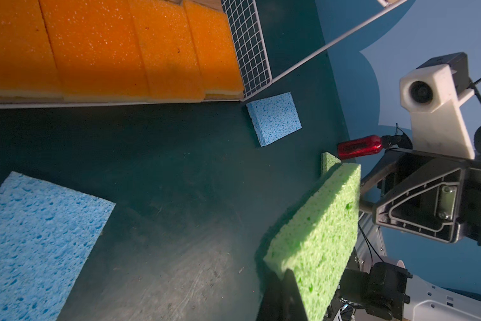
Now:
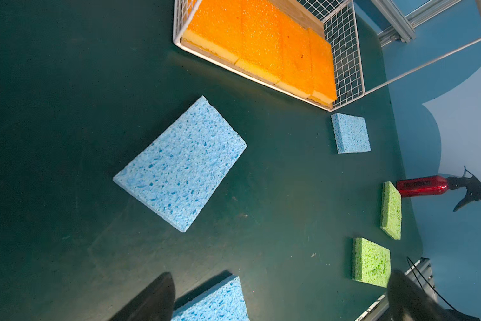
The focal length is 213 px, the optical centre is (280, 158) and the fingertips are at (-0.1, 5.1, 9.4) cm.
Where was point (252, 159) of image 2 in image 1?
[133, 209]
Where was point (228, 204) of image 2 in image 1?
[110, 277]
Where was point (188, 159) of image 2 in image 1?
[13, 270]
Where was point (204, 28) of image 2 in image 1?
out of view
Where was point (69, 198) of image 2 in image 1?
out of view
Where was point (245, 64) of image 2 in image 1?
[81, 95]
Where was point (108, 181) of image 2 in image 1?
out of view
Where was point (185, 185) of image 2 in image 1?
[19, 304]
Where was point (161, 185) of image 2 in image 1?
out of view
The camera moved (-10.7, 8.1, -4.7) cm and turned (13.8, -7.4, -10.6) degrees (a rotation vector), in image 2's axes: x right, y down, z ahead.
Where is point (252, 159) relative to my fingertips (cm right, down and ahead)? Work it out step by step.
Match in image 1: (133, 209)
Lens distortion: small
With the camera's turn undone = (133, 209) rotated by (-13.8, 7.4, 10.6) degrees = (151, 234)
Disparity in x = 151 - 252 = -101 px
Pixels from centre = 151 - 280 = -129 px
Depth = (focal length × move right - pixels from centre × move ahead) / disparity = (213 × (-10.7) - (-129) × (-4.7)) / (-101) = (-2279.1 - 606.3) / (-101) = -2885.4 / (-101) = 28.6 cm
Right of the camera = (x - centre x) × depth / focal length = (252 - 280) × 28.6 / 213 = -3.8 cm
Down from the camera = (y - centre y) × depth / focal length = (159 - 158) × 28.6 / 213 = 0.1 cm
From the fingertips = (right, down, depth) - fingertips = (-3.8, 0.1, 28.6) - (-0.1, 5.1, 9.4) = (-3.7, -5.0, 19.2) cm
Between the fingers? no
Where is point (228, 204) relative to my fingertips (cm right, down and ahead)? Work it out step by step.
Match in image 1: (110, 277)
Lens distortion: small
With the camera's turn undone = (110, 277) rotated by (-13.8, 7.4, 10.6) degrees = (106, 303)
Disparity in x = 106 - 228 = -122 px
Pixels from centre = 106 - 280 = -174 px
Depth = (focal length × move right - pixels from centre × move ahead) / disparity = (213 × (-10.7) - (-174) × (-4.7)) / (-122) = (-2279.1 - 817.8) / (-122) = -3096.9 / (-122) = 25.4 cm
Right of the camera ≈ -6.1 cm
Down from the camera ≈ 5.0 cm
From the fingertips = (right, down, depth) - fingertips = (-6.1, 5.0, 25.4) - (-0.1, 5.1, 9.4) = (-6.0, -0.1, 16.0) cm
Between the fingers? no
